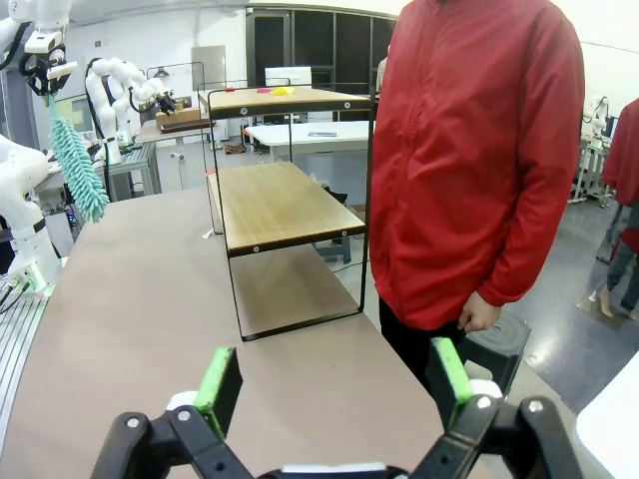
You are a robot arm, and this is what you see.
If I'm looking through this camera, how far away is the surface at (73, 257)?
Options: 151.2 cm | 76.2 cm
76.2 cm
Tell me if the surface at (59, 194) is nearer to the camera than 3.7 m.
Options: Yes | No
Yes
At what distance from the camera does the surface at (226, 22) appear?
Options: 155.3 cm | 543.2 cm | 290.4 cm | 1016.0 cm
543.2 cm
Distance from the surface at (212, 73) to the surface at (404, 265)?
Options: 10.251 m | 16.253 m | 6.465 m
6.465 m
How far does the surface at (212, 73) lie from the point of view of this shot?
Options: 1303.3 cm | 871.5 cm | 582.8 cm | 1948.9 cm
582.8 cm
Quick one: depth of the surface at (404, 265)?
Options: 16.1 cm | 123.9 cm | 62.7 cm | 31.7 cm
62.7 cm
